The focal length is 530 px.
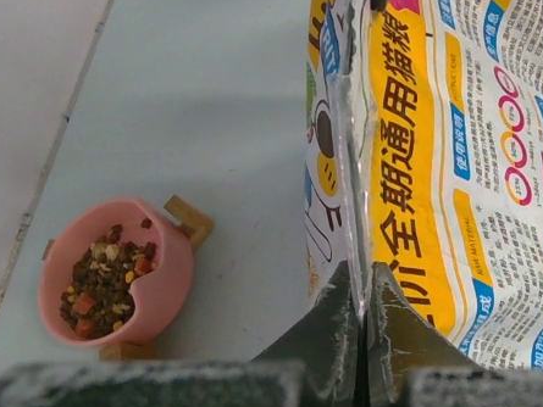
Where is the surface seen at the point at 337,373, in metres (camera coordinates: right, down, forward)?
(0.010, 0.024, 0.075)

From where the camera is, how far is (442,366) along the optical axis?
75mm

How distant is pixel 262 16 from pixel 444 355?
1.857ft

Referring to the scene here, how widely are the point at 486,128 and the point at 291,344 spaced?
16.3cm

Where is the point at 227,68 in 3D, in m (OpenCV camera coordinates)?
(-0.044, -0.145, 0.585)

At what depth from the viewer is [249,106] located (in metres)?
0.55

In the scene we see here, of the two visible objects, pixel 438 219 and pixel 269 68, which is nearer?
pixel 438 219

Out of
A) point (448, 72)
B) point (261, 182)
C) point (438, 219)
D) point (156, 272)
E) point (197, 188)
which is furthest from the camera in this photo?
point (197, 188)

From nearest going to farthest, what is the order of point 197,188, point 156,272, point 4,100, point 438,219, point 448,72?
point 438,219 → point 448,72 → point 156,272 → point 197,188 → point 4,100

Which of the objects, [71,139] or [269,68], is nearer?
[269,68]

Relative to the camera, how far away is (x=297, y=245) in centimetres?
45.3

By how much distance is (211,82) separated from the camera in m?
0.59

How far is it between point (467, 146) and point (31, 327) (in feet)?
1.61

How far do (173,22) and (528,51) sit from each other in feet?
1.61

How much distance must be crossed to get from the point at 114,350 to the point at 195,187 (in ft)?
0.56

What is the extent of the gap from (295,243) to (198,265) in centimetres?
9.7

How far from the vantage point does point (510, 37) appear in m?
0.25

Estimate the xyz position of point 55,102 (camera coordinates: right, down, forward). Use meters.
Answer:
(-0.251, -0.120, 0.684)

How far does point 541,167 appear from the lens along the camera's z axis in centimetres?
22.7

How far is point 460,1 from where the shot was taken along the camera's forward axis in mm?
239

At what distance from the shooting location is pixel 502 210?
0.665ft

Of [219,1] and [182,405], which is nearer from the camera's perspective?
[182,405]

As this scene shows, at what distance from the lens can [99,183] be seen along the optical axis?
0.60 m
